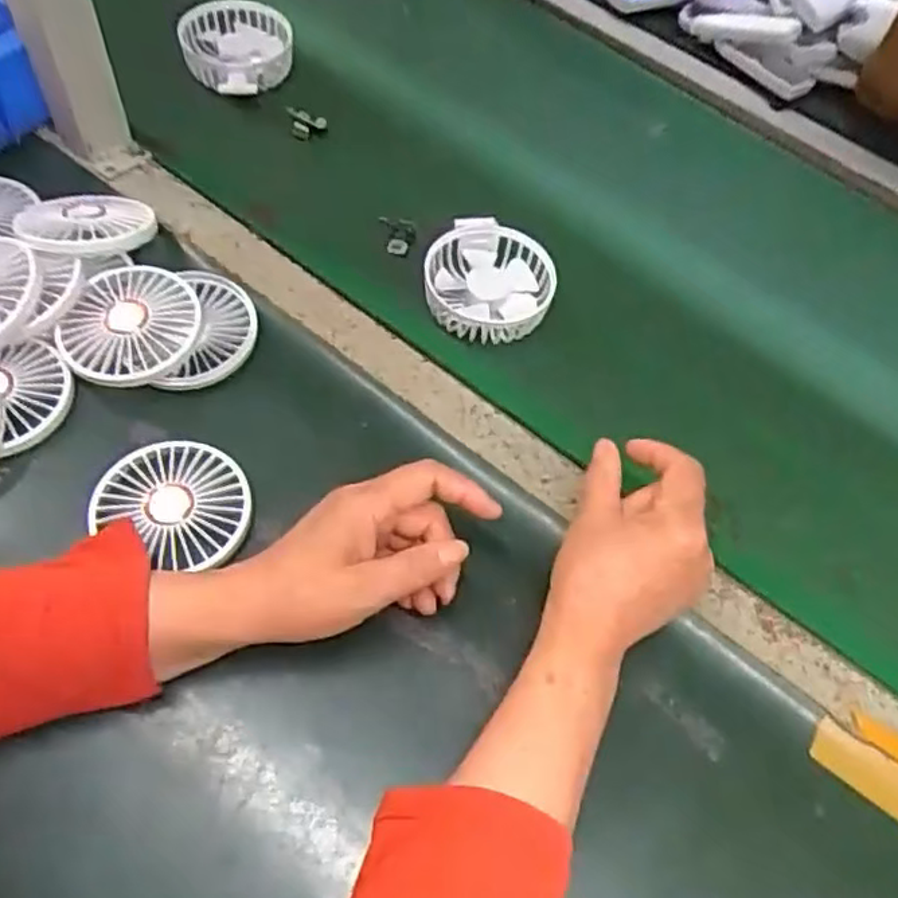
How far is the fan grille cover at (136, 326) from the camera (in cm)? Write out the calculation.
Endpoints: (55, 327), (200, 326)
Actual size ~ 9.6 cm
Size in the image = sqrt((200 - 55)**2 + (327 - 326)**2) = 145 px
Focal length ~ 810 px
Distance from the camera = focal length * actual size / size in the image = 810 * 9.6 / 145 = 53.6 cm
